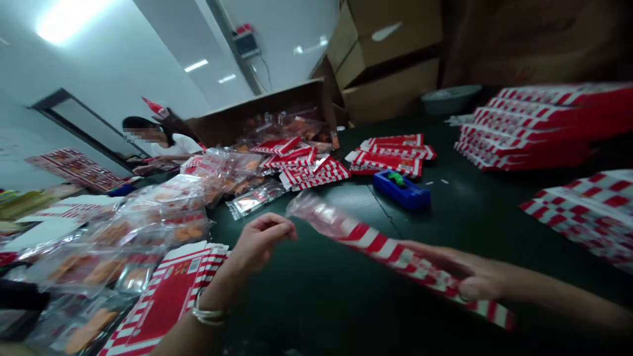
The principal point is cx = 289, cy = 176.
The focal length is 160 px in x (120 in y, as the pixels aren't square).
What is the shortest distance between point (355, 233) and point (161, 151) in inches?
68.90

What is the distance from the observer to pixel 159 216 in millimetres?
552

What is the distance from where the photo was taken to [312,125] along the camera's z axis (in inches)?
32.20

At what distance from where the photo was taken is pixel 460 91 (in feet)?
2.529

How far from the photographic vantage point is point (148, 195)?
2.002 feet

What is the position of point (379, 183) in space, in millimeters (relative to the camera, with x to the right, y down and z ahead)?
(270, 26, 469)

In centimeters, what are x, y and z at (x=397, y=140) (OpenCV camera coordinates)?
(48.1, -21.4, 69.8)

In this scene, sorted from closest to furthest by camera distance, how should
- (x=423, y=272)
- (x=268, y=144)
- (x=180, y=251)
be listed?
(x=423, y=272), (x=180, y=251), (x=268, y=144)

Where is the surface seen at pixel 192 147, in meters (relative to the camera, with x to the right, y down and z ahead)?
(-0.841, -0.338, 1.339)

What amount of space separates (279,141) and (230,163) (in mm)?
270

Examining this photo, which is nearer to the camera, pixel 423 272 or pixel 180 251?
pixel 423 272

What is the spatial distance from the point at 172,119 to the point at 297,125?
179.9 centimetres

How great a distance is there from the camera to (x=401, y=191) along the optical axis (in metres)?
0.406

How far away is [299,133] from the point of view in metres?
0.793

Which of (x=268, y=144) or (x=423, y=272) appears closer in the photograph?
(x=423, y=272)

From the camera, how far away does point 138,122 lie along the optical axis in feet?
3.663

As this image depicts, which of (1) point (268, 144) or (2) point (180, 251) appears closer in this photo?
(2) point (180, 251)

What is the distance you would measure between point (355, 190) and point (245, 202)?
423 millimetres

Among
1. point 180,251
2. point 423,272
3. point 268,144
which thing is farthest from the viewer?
point 268,144

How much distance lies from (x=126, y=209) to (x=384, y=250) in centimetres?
83.6

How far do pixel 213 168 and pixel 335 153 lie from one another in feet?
1.893

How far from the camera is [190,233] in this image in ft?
1.718

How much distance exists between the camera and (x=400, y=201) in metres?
0.416
